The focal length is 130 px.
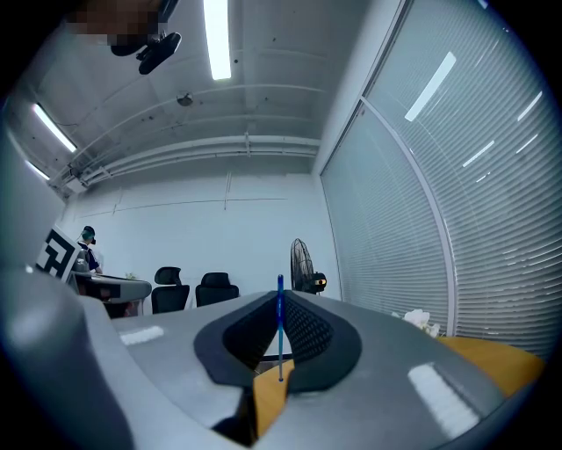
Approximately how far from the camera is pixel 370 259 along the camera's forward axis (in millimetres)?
951

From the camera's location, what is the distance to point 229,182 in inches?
79.50

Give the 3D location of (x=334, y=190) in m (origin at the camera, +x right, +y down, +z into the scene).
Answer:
(0.644, -0.410, 1.515)

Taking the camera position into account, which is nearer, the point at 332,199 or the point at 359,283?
the point at 359,283

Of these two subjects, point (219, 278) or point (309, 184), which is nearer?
point (219, 278)

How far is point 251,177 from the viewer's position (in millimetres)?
2088

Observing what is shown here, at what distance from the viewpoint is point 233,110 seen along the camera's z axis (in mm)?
1868

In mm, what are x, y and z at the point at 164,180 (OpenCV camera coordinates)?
(-2145, -808, 1936)

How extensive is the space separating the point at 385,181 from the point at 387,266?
60.1 cm

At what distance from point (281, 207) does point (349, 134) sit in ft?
4.119

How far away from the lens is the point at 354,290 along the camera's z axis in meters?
1.121

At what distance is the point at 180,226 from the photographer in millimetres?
1686

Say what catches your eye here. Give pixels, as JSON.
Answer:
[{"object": "stick", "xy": [279, 318]}]

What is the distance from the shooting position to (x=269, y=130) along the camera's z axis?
223.4 cm

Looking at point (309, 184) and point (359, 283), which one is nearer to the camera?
point (359, 283)

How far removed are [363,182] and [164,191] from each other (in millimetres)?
2882

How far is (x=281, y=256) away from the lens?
1.671m

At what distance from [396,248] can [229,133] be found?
3008 mm
